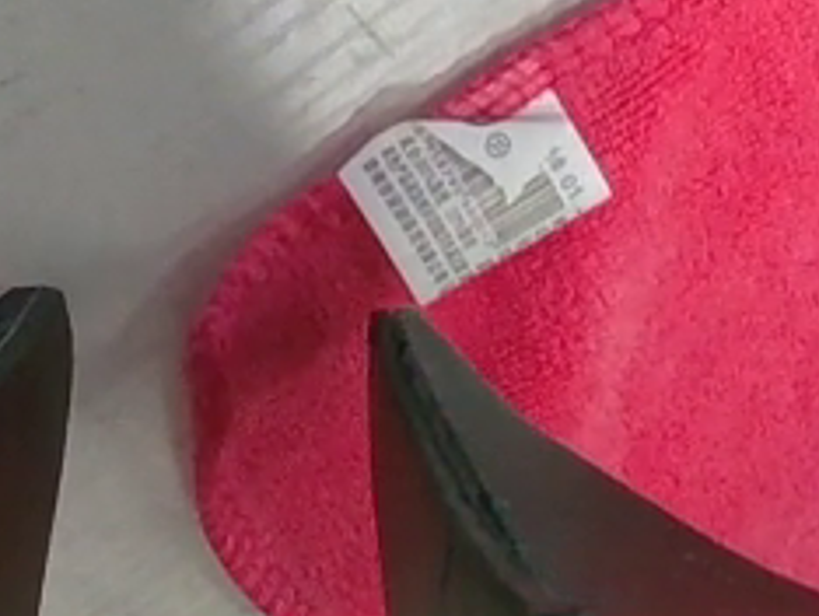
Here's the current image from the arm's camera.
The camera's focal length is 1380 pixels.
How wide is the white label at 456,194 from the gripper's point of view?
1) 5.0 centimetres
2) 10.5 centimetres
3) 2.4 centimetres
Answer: 3) 2.4 centimetres
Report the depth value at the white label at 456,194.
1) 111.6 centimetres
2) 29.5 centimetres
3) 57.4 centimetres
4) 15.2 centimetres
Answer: 4) 15.2 centimetres
